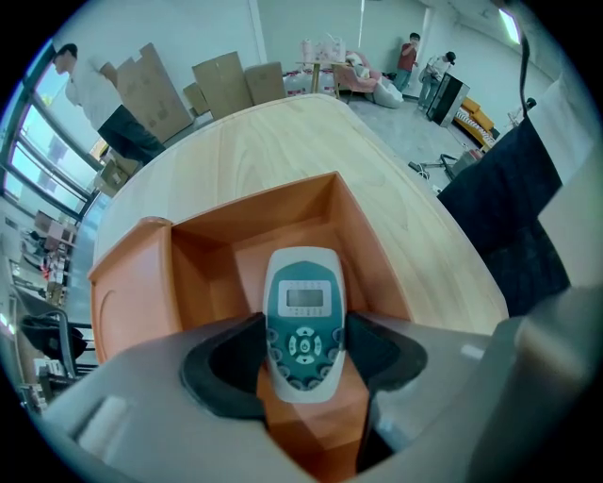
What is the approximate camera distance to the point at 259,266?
0.459ft

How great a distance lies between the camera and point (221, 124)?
0.25 meters

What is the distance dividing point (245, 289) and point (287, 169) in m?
0.16

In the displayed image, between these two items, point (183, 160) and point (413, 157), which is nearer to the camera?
point (183, 160)

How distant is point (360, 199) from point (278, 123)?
226 millimetres

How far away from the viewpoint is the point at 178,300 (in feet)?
0.29

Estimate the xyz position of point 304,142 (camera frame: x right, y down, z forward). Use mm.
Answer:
(0, -159, 202)

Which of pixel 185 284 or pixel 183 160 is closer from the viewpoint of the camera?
pixel 185 284

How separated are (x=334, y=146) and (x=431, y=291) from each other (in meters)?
0.24

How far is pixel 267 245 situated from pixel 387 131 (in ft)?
5.35

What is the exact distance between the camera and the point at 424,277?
12.8 cm

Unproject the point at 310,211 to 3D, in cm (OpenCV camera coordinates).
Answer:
(0.6, -3.1, 14.4)

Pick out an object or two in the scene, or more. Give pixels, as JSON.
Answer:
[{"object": "orange box", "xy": [141, 274]}, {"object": "remote control", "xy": [304, 316]}]

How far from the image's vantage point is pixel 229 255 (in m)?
0.14

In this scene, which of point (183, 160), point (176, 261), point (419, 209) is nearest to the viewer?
point (176, 261)

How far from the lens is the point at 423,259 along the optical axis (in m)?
0.13

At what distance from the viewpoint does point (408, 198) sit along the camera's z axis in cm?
16.1

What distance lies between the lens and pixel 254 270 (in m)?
0.14
